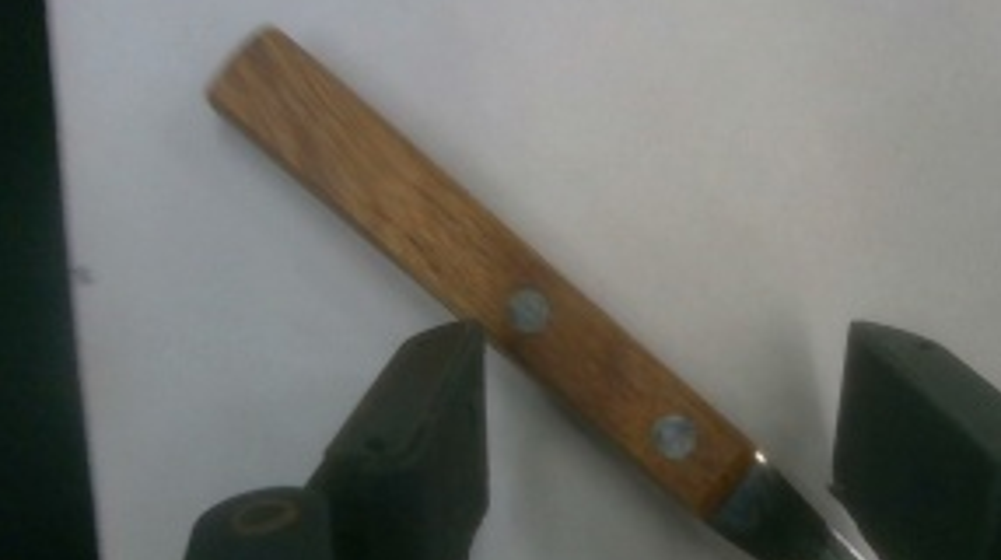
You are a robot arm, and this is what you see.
Input: How much jaw opening does the riveted wooden handle seen at <281, 99> require in cm?
Output: 1.4 cm
Input: depth of the riveted wooden handle seen at <281, 99>
A) 11.2 cm
B) 18.7 cm
Output: A)
Input: Please estimate the real-world length of the riveted wooden handle seen at <281, 99>, taking its longest visible dimension.
A) 4.5 cm
B) 1.0 cm
C) 2.1 cm
D) 9.6 cm
Output: D)
